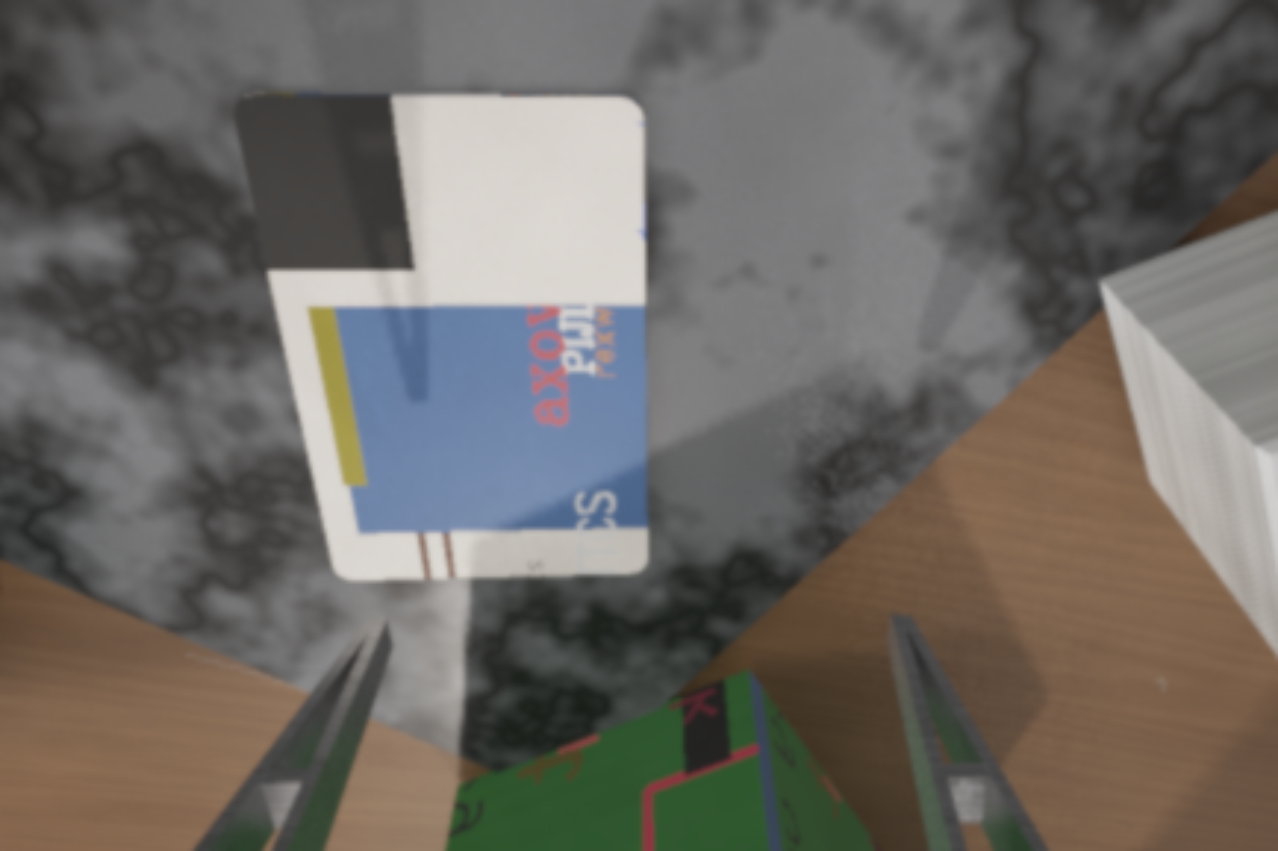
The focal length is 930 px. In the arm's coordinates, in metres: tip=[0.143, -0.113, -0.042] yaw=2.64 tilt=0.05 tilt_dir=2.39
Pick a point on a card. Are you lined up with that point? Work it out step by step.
Card: at (460, 325)
Going straight down, the gripper lands at: (641, 512)
Offset right in the image ≈ -0.025 m
Offset up in the image ≈ 0.038 m
Image right, in the arm's axes = (cos(yaw), sin(yaw)) = (cos(2.64), sin(2.64)) = (-0.877, 0.481)
Image up, in the arm's axes = (-sin(yaw), cos(yaw)) = (-0.481, -0.877)
Move = offset right × image right + offset up × image up = -0.025 × (-0.877, 0.481) + 0.038 × (-0.481, -0.877) = (0.004, -0.045) m
Goal = tip + move = (0.143, -0.113) + (0.004, -0.045) = (0.147, -0.158) m
Length of the move = √(0.004² + (-0.045)²) = 0.045 m
Lined up (within 0.02 m)? 0.045 ≥ 0.02, so no
